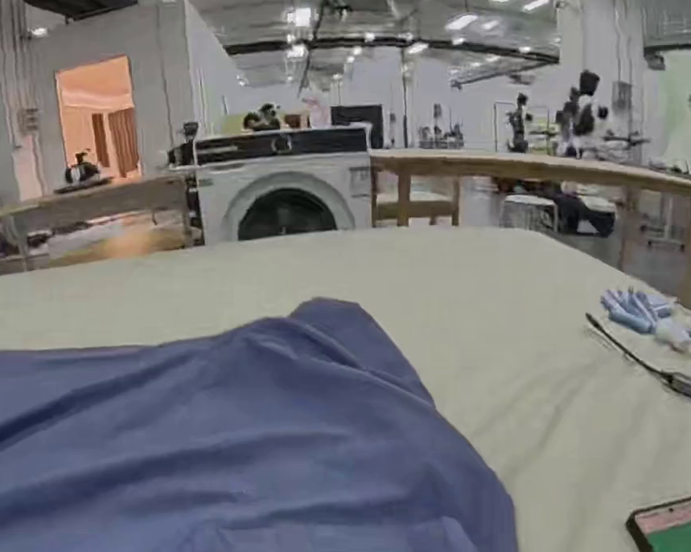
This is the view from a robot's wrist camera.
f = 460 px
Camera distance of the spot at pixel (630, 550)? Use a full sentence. The camera sees the spot at pixel (630, 550) at a depth of 22.1 centimetres.
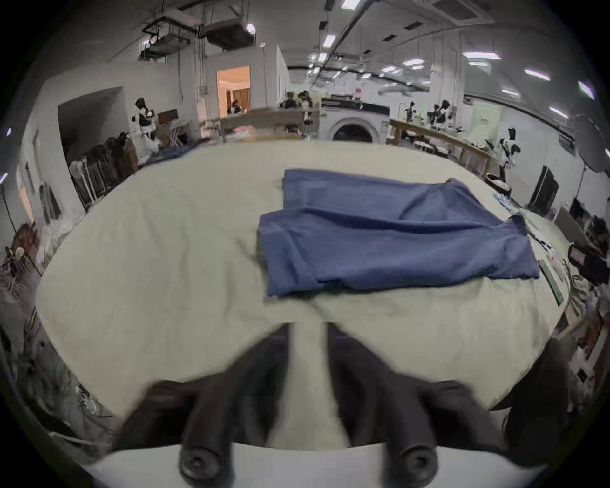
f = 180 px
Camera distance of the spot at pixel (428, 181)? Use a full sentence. The camera sees the spot at pixel (428, 181) at a depth of 50.1 centimetres.
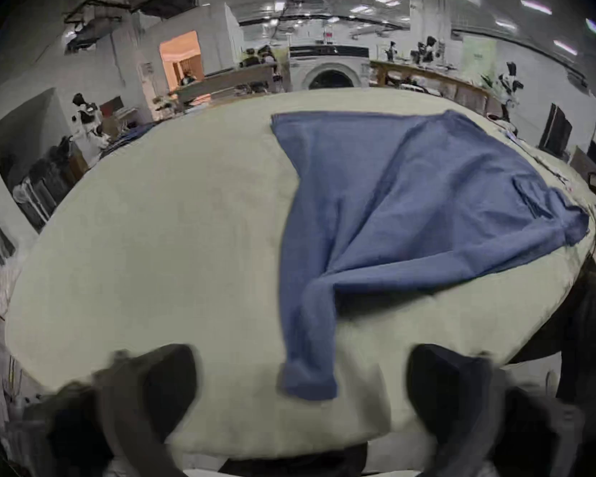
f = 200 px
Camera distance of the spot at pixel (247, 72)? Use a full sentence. The camera sees the spot at pixel (247, 72) at a depth of 107.9 centimetres.
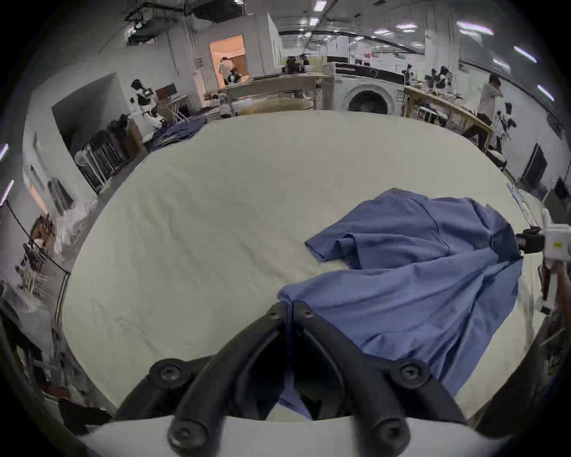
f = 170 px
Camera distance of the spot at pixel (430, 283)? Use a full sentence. The camera sees the spot at pixel (430, 283) at a depth of 13.5 centimetres.
